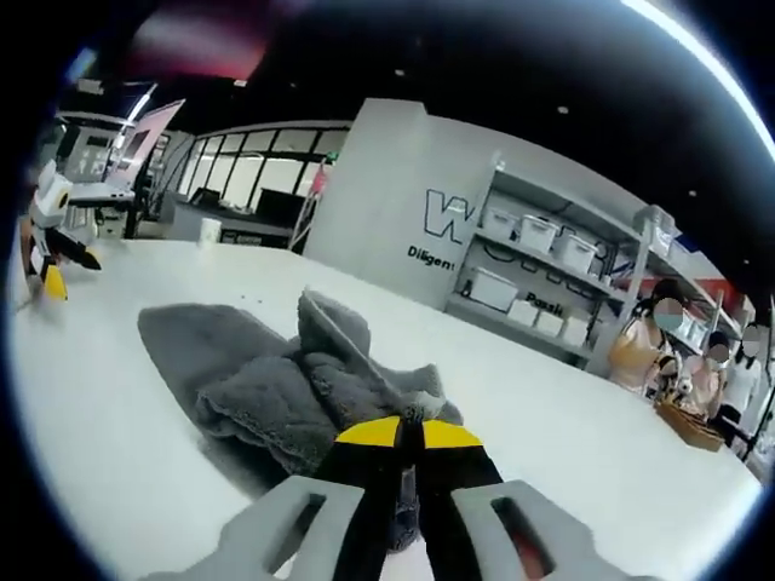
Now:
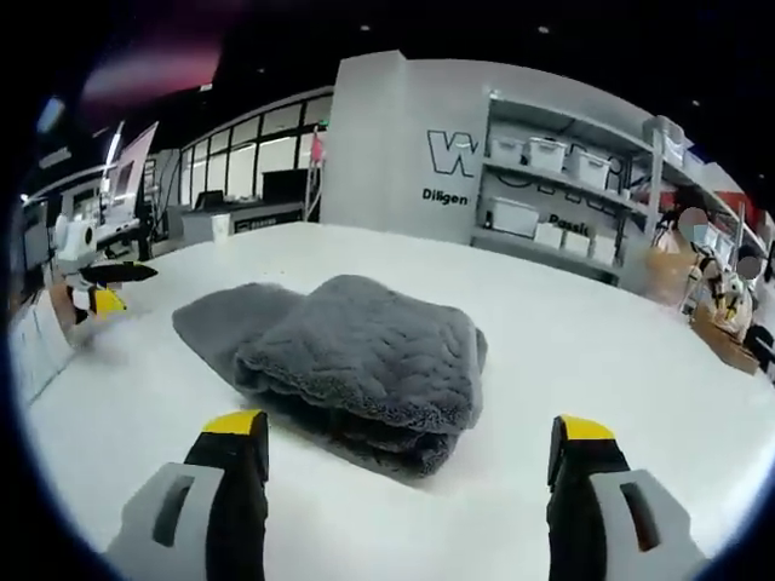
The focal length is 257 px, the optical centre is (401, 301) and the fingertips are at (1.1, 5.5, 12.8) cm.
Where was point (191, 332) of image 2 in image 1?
[156, 341]
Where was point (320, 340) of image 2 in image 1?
[299, 391]
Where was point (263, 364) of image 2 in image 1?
[231, 410]
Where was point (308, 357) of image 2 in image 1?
[284, 408]
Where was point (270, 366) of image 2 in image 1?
[239, 413]
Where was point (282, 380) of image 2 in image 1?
[252, 431]
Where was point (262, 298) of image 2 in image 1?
[235, 327]
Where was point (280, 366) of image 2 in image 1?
[251, 414]
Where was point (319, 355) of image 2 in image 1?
[296, 406]
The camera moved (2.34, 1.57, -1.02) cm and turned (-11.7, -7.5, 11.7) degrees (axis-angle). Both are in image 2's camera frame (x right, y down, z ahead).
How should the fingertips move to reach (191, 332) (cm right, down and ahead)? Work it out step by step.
In image 1: (156, 341)
Lens distortion: too large to triangulate
Estimated depth ≈ 21.8 cm
Right of the camera ≈ -23.9 cm
Down from the camera ≈ 3.5 cm
Offset = (right, down, depth) − fingertips = (-23.9, 3.5, 21.8) − (1.1, 5.5, 12.8) = (-25.0, -2.0, 9.0) cm
Is that point where the fingertips would close? no
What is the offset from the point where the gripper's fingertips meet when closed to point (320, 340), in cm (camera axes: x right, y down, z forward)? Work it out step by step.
In image 1: (299, 391)
Lens distortion: too large to triangulate
Estimated depth ≈ 17.3 cm
Right of the camera ≈ -5.7 cm
Down from the camera ≈ 2.7 cm
Offset = (right, down, depth) − fingertips = (-5.7, 2.7, 17.3) − (1.1, 5.5, 12.8) = (-6.8, -2.8, 4.5) cm
Is that point where the fingertips would close? no
